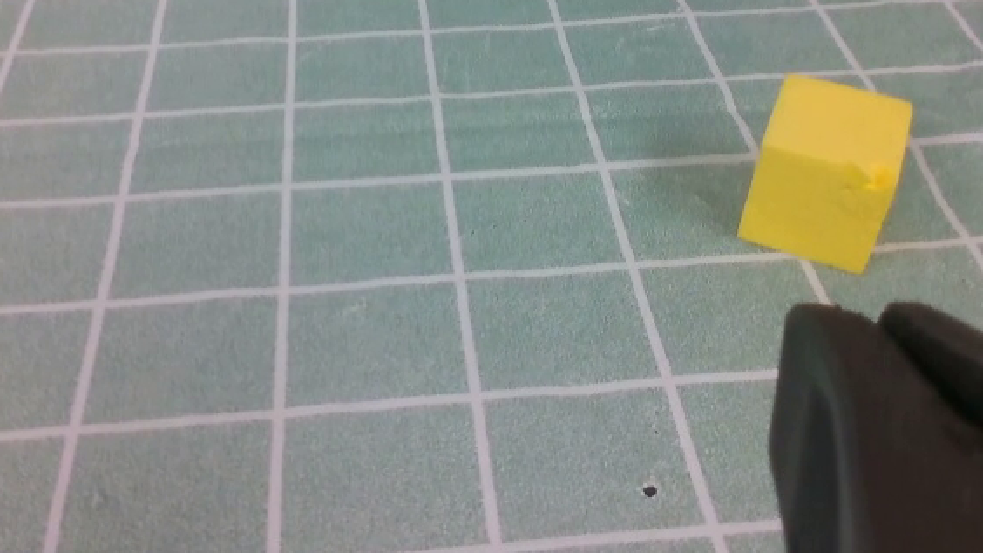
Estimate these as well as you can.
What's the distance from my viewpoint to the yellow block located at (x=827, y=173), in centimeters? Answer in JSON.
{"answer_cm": 27.7}

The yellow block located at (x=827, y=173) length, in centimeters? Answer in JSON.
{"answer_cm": 4.9}

